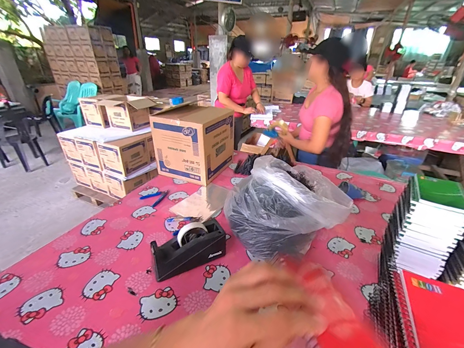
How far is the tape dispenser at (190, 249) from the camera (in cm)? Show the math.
Edge pixels: (153, 263), (225, 232)
Actual span across the view ≈ 21.9 cm
Span in the image = √((225 − 153)² + (263 − 232)²) = 78 px
Focal length ≈ 220 px
Distance = focal length × actual span ÷ span in the image = 220 × 21.9 ÷ 78 = 61.8 cm
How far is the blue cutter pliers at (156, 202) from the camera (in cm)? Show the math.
Edge pixels: (140, 199), (168, 191)
Actual span across the view ≈ 12.3 cm
Span in the image = √((168 − 140)² + (199 − 191)²) = 29 px
Distance = focal length × actual span ÷ span in the image = 220 × 12.3 ÷ 29 = 93.3 cm
